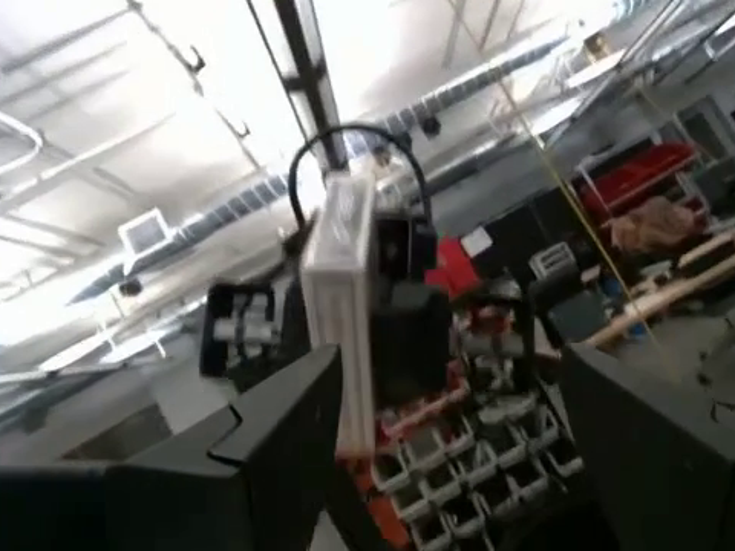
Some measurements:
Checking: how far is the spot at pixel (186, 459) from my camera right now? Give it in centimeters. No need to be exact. 6cm
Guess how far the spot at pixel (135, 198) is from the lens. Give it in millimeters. 3935mm
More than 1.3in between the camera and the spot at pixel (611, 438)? yep
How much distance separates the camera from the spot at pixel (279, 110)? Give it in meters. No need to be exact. 3.61m
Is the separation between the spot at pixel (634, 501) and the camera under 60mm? nope
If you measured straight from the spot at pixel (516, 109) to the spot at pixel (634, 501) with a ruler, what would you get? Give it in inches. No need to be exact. 194in
